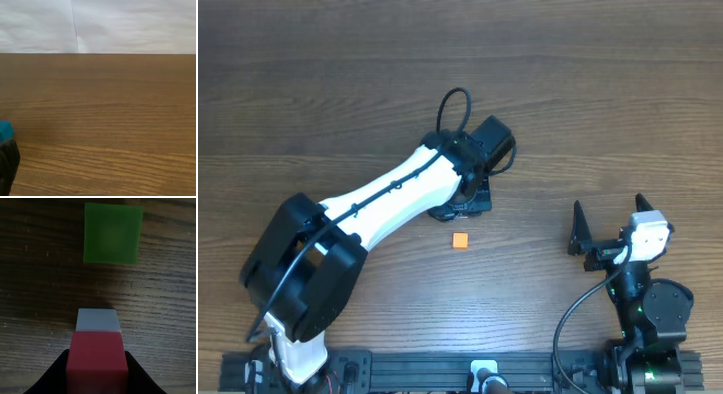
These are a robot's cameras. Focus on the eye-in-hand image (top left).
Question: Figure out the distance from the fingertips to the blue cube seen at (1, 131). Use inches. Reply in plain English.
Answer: Distance is 11.8 inches.

